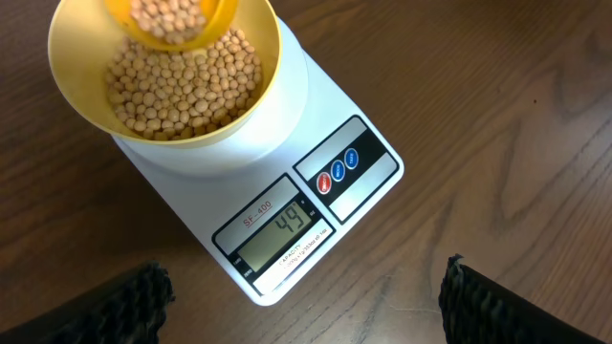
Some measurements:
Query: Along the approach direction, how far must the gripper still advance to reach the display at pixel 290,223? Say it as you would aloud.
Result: four inches
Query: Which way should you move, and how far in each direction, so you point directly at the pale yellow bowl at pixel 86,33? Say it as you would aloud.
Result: five inches left, then three inches up
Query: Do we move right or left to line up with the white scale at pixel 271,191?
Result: left
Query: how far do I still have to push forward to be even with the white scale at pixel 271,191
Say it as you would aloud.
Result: five inches
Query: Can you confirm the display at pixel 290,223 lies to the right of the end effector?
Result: no
